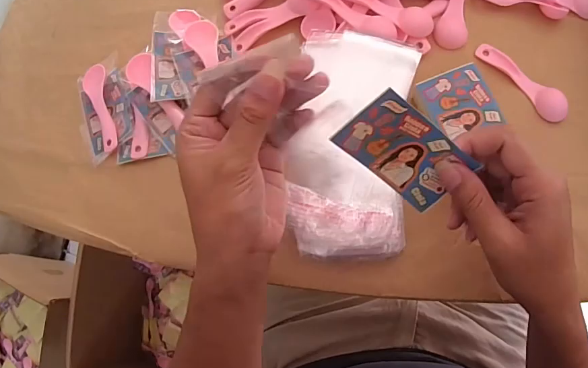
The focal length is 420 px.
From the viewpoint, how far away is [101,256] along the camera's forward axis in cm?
76.9

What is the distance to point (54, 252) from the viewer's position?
141.1cm

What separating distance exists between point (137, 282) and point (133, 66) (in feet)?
1.80

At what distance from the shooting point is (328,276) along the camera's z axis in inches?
13.66

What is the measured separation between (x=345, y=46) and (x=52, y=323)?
0.90 meters

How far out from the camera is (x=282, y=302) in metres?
0.56

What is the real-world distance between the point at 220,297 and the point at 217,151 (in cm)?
10.4

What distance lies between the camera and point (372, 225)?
321mm

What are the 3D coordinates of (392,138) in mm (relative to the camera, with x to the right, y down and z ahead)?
(64, -29, 265)

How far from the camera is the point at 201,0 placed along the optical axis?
1.431ft

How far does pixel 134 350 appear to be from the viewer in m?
0.82

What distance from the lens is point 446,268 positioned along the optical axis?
34.7cm

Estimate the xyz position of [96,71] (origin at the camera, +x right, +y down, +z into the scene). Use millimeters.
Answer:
(-232, -126, 432)

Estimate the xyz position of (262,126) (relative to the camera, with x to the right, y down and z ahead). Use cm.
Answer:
(-2.0, -3.6, 25.6)

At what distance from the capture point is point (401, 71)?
0.35 meters
